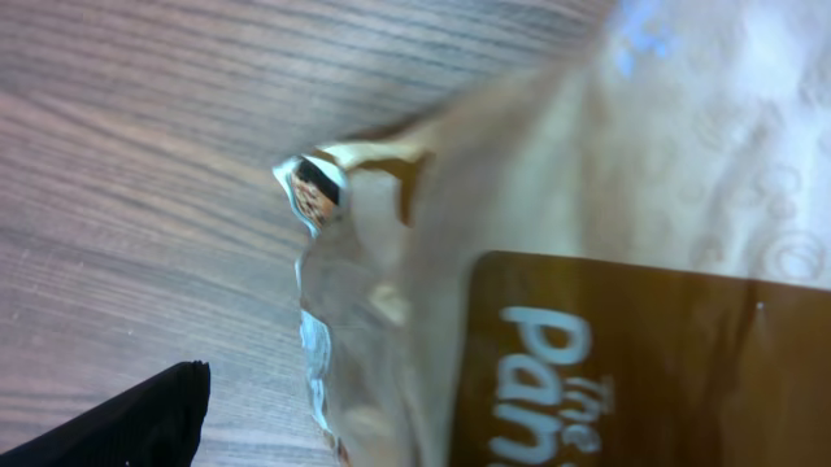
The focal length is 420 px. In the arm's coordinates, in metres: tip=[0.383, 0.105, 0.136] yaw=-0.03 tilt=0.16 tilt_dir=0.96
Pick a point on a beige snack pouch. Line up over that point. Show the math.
Beige snack pouch: pixel (564, 274)
Going straight down, the gripper lands at: (389, 222)
Gap right in the image ≈ 0.100 m
Gap up in the image ≈ -0.033 m
Image right, in the arm's axes = (cos(yaw), sin(yaw)) = (cos(-0.03), sin(-0.03)) = (1.000, -0.030)
Image up, in the arm's axes = (-sin(yaw), cos(yaw)) = (0.030, 1.000)
Move = gap right × image right + gap up × image up = 0.100 × (1.000, -0.030) + (-0.033) × (0.030, 1.000) = (0.099, -0.036) m
New position = tip + move = (0.383, 0.105) + (0.099, -0.036) = (0.482, 0.069) m
Length of the move = √(0.099² + (-0.036)²) = 0.105 m
Lined up before moving (within 0.02 m)? 0.105 ≥ 0.02, so no
